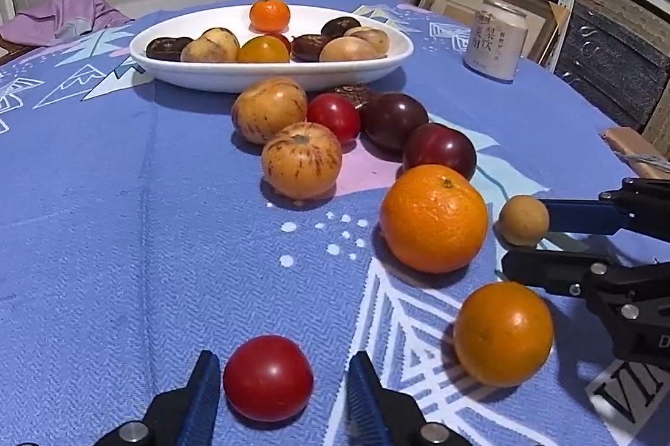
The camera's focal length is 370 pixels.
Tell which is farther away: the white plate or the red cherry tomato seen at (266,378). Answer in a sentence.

Between the white plate and the red cherry tomato seen at (266,378), the greater distance from the camera belongs to the white plate.

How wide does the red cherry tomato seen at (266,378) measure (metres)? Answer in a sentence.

The physical width of the red cherry tomato seen at (266,378) comes out to 0.027 metres.

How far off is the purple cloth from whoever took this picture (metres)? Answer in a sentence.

The z-distance from the camera to the purple cloth is 0.734 metres.

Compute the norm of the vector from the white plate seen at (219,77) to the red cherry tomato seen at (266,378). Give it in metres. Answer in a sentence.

The segment joining the white plate seen at (219,77) and the red cherry tomato seen at (266,378) has a length of 0.199 metres.

